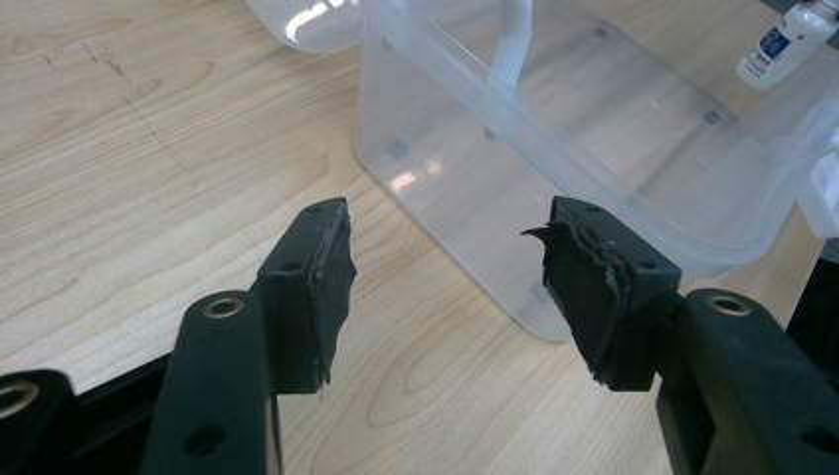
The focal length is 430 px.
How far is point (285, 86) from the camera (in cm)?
26.9
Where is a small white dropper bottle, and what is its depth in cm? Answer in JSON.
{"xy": [806, 28], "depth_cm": 28.5}
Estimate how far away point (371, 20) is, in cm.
17.4
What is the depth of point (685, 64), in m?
0.39
